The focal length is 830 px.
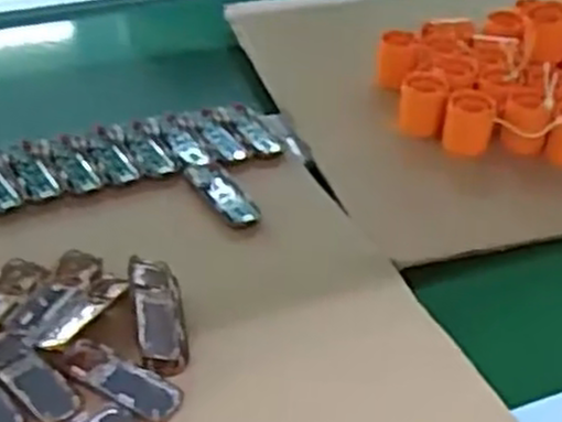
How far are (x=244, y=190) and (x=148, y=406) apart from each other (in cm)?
22.0

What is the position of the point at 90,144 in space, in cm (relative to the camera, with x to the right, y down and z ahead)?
(-15.4, -5.2, 68.3)

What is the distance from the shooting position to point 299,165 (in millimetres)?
686

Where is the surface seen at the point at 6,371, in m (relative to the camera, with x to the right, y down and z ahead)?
(-0.164, 0.096, 0.487)

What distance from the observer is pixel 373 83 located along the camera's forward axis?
797 millimetres

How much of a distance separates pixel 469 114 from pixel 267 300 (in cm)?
26.9

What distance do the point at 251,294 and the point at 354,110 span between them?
0.269 m

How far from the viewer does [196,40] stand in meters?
1.284

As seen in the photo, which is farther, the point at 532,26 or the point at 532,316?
the point at 532,26

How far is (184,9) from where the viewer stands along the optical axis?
1.261 metres

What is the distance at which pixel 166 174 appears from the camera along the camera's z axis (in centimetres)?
65.8

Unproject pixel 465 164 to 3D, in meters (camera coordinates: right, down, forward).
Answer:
(0.153, -0.038, 0.692)

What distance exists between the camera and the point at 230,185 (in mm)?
642

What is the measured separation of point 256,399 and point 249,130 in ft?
0.950

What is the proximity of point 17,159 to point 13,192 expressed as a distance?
41 millimetres

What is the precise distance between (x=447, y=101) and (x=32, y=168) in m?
0.344

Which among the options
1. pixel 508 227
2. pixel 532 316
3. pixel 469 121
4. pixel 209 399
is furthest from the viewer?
pixel 469 121

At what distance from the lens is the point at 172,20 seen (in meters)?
1.282

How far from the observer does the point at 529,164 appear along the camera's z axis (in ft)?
2.289

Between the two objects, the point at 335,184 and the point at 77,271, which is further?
the point at 335,184

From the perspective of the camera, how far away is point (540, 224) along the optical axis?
25.30 inches

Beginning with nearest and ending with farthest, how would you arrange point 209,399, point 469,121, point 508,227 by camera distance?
point 209,399
point 508,227
point 469,121
